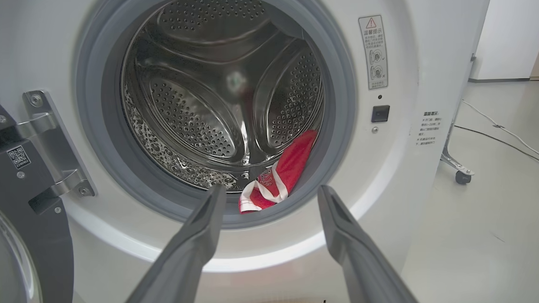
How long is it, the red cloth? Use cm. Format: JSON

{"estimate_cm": 12.9}

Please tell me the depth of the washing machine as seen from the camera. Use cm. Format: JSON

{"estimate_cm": 58.7}

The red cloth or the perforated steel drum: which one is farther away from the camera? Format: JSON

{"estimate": "perforated steel drum"}

